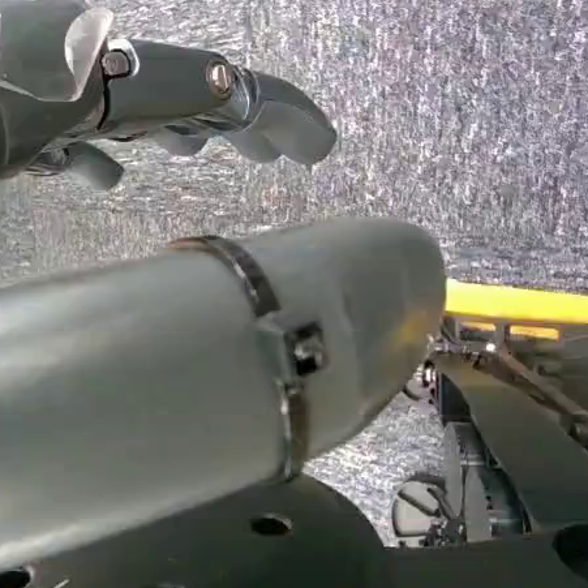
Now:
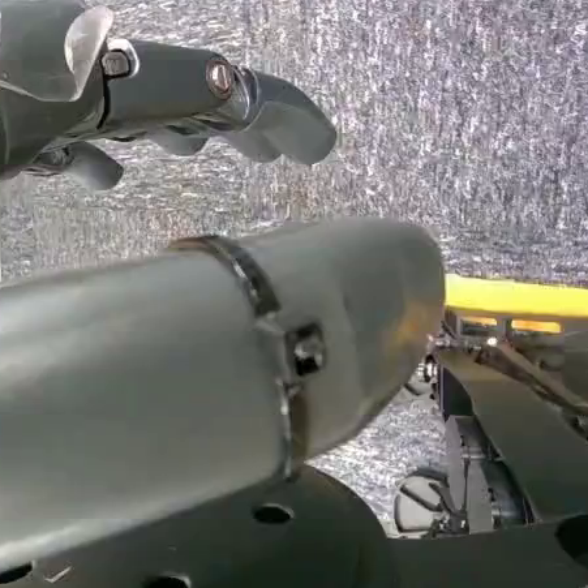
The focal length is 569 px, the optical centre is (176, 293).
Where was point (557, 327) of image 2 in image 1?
[555, 334]
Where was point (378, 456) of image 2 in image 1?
[376, 461]
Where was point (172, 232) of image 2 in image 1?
[172, 235]
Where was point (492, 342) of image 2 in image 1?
[490, 348]
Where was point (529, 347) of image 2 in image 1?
[528, 353]
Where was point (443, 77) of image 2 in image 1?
[443, 83]
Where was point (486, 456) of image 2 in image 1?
[485, 464]
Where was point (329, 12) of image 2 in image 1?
[329, 17]
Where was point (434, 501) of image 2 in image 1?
[432, 506]
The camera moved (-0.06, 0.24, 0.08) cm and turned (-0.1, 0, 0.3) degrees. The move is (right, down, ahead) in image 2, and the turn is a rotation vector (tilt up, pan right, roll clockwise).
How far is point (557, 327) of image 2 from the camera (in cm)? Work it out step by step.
Same point in image 1: (555, 334)
Lens distortion: small
Without the rotation = (555, 334) rotated by (0.1, 0, -0.3) degrees = (555, 331)
Parallax in y = 331 - 327 = 4 px, too small to triangulate
Depth: about 49.4 cm
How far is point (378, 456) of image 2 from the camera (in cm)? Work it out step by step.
Same point in image 1: (376, 461)
Lens distortion: small
Without the rotation = (376, 461) rotated by (0.1, 0, -0.3) degrees = (377, 459)
Parallax in y = 459 - 456 = 3 px, too small to triangulate
Depth: about 63.4 cm
